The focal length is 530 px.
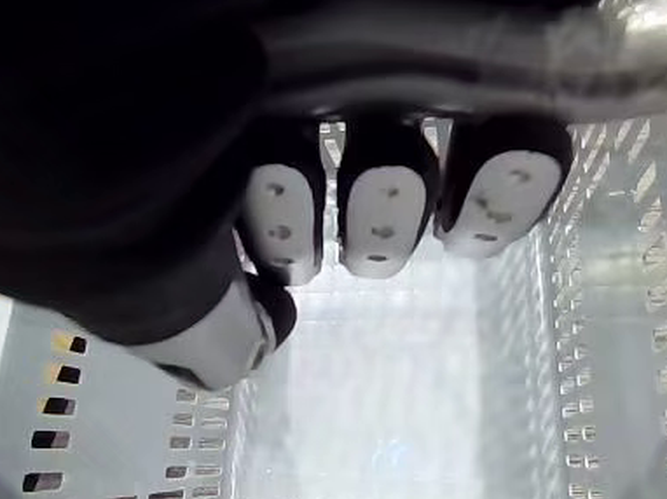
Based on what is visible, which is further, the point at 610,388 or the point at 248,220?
the point at 610,388

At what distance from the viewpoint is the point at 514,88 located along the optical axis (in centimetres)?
7.3

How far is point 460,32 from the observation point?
0.068 meters

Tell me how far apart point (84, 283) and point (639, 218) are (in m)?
0.166

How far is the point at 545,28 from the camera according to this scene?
2.71 inches

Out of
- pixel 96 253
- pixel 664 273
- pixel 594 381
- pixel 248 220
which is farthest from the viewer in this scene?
pixel 594 381

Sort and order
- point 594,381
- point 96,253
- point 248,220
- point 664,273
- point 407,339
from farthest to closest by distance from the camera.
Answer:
point 407,339, point 594,381, point 664,273, point 248,220, point 96,253

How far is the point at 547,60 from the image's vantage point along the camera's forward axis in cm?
7.0

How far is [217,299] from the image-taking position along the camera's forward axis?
0.277ft

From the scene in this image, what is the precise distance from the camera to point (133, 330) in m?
0.079

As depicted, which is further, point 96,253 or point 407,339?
point 407,339

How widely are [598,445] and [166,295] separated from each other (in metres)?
0.233

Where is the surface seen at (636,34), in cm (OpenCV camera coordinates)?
(3.6, -2.5, 6.9)

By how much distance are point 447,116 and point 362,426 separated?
28.5 cm

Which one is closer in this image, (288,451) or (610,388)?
(610,388)

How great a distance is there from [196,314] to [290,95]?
1.43 inches

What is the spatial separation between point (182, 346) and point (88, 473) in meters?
0.163

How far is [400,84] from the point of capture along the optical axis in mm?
73

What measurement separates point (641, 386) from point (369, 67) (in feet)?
0.502

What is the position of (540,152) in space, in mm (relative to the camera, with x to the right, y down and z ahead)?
(30, -14, 82)

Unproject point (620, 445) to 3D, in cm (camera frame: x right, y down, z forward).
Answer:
(10.5, 7.2, 19.8)

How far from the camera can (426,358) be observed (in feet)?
1.127

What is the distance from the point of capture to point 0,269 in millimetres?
62
